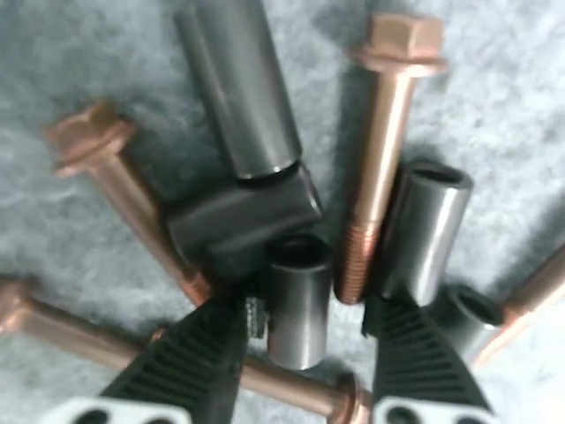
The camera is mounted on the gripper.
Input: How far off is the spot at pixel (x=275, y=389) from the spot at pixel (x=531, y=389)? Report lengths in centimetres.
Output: 8.7 centimetres
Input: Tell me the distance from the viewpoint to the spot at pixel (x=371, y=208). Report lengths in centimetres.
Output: 9.0 centimetres
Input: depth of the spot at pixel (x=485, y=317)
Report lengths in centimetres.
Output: 10.7 centimetres
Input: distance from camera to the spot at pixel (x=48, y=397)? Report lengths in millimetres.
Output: 124 millimetres
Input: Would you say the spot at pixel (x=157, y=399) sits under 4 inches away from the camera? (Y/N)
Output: Y
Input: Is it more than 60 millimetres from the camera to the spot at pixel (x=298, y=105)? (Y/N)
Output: Y
